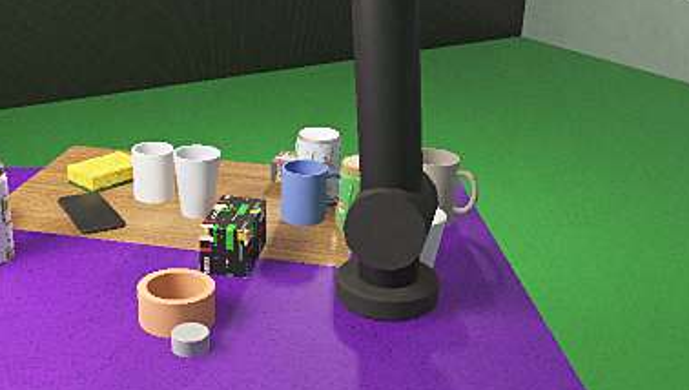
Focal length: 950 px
the surface at (318, 192) ↔ the sponge located at (102, 172) distance: 0.4 m.
the sponge located at (102, 172) camera depth: 1.6 m.
range to the surface at (41, 199): 1.6 m.
